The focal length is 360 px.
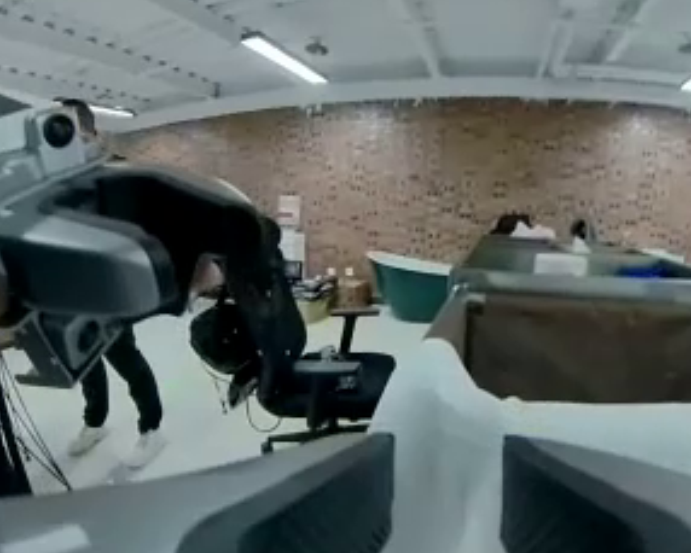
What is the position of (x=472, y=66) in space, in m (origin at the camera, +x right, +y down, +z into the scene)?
(1.243, -2.254, 3.359)

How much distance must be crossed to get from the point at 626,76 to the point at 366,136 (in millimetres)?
2893

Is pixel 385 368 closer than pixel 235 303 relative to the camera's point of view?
No

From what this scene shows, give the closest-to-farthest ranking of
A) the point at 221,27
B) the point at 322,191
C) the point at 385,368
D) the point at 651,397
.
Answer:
the point at 651,397 < the point at 385,368 < the point at 221,27 < the point at 322,191

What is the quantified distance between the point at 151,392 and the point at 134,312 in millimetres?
2056

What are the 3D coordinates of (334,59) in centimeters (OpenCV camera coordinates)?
(-22.0, -238.2, 373.9)

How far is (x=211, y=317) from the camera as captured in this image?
1457 millimetres

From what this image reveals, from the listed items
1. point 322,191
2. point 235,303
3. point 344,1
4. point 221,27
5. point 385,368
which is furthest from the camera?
point 322,191

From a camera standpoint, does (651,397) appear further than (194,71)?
No

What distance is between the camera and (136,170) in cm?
18.2

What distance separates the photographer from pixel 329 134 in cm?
421.2

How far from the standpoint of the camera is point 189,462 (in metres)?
1.71

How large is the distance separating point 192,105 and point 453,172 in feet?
12.29

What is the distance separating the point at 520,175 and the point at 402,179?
130.8cm

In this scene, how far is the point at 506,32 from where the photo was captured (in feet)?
8.72

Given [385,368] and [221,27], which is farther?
[221,27]

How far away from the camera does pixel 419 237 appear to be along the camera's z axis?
399.2 cm

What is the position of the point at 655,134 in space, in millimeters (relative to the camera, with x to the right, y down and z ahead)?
(3196, -1547, 2769)

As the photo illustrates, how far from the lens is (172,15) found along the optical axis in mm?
2588

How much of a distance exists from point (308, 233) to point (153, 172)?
172.74 inches

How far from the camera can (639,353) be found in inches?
14.11

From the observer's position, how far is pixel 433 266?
3.52 metres

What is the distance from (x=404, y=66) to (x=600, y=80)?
7.036 feet
